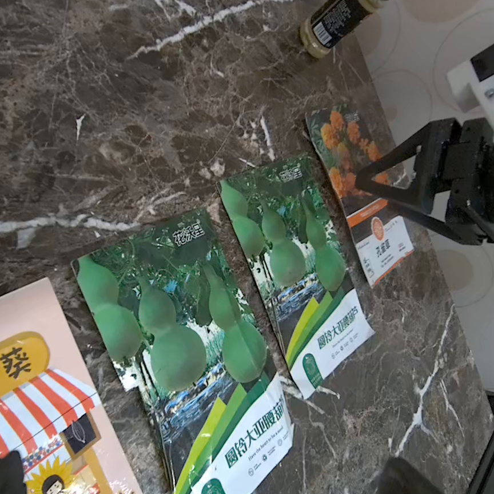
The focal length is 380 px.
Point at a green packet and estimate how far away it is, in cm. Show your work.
Position in the image: (184, 342)
Edges: (137, 234), (250, 493)
Apparent size = √((250 − 137)² + (493 − 234)²) = 283 px
Actual size ≈ 17.4 cm
Depth = focal length × actual size ÷ apparent size = 380 × 17.4 ÷ 283 = 23.4 cm
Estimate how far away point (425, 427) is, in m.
0.398
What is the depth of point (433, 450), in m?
0.398
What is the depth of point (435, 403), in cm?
41.8
